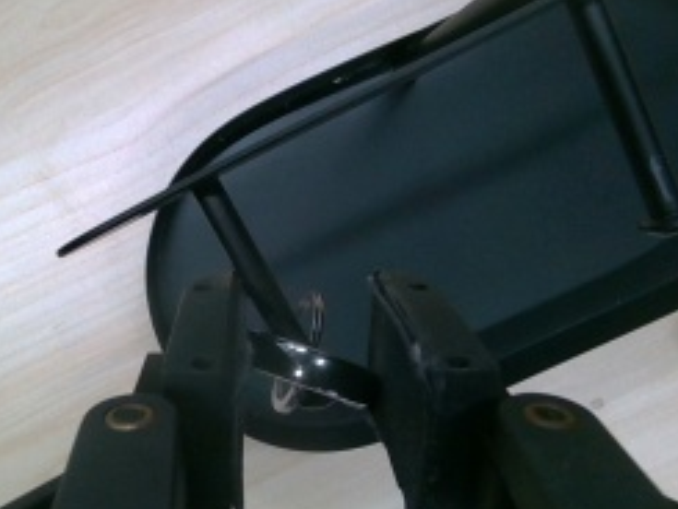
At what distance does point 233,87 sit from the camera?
269 mm

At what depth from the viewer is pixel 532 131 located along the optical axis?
11.49 inches

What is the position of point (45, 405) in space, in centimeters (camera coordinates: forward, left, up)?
(26.2, 13.7, -7.1)

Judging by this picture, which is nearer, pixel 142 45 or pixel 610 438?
pixel 610 438

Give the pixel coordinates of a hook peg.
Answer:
(253, 261)

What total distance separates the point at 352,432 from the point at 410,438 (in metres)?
0.198

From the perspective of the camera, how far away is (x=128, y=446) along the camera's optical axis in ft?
0.205

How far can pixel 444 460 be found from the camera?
8.0 centimetres

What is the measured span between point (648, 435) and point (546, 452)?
28.5 centimetres

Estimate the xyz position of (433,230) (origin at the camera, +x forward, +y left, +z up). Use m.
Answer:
(0.288, -0.042, 0.011)

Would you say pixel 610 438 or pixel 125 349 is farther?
pixel 125 349

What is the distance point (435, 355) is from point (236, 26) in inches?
8.91

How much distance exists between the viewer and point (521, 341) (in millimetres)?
297

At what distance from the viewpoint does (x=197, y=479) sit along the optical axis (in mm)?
75

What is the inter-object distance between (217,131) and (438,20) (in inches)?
4.38

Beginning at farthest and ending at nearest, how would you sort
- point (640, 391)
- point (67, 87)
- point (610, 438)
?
point (640, 391) > point (67, 87) > point (610, 438)

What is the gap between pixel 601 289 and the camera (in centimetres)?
30.2

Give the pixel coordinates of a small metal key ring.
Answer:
(300, 366)

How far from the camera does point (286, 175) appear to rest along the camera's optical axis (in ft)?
0.906
